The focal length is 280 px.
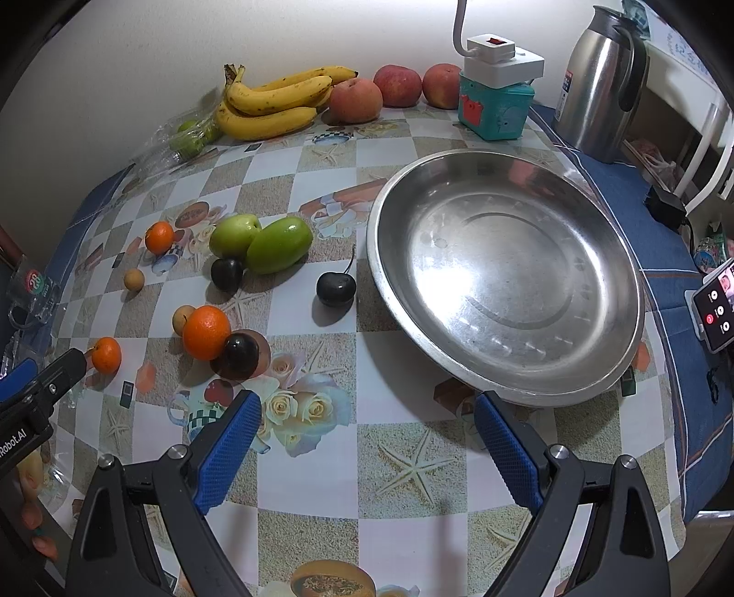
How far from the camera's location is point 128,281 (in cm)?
21.8

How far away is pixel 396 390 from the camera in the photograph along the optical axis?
17.3cm

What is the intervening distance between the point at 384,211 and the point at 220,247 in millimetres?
138

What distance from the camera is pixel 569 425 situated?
0.146 metres

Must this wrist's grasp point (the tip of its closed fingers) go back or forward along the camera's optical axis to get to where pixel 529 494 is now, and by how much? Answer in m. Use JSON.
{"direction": "back", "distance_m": 0.071}

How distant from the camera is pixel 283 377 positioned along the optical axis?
184 mm

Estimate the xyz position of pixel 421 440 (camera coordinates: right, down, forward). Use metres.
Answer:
(0.034, 0.076, 0.159)

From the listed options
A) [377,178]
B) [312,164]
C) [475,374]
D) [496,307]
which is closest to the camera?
[475,374]

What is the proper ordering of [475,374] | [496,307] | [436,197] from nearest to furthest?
[475,374] → [496,307] → [436,197]

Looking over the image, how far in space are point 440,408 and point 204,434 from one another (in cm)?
13.6

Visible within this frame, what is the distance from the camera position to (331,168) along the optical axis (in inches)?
10.75

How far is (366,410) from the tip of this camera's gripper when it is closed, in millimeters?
46

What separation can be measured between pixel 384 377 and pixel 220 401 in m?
0.119

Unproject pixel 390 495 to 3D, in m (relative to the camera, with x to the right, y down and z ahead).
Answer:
(0.015, 0.108, 0.145)

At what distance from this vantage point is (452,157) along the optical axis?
8.81 inches

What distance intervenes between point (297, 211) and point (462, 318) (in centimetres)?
17.7

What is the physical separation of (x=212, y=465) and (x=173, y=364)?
0.576ft

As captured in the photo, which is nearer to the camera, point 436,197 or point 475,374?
point 475,374

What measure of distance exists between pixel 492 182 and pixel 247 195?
0.846 ft

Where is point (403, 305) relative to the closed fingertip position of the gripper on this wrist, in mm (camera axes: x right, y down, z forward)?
(22, -43, 40)

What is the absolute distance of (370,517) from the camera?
5.50 inches

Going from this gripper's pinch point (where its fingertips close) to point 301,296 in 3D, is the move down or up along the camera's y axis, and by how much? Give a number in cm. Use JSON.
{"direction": "up", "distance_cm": 5.1}

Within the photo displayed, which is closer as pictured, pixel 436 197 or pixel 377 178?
pixel 436 197

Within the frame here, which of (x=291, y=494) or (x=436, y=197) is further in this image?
(x=436, y=197)

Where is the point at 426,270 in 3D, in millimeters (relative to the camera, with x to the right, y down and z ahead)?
(46, -34, 208)

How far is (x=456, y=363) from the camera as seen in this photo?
0.144 metres

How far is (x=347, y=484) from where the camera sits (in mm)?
150
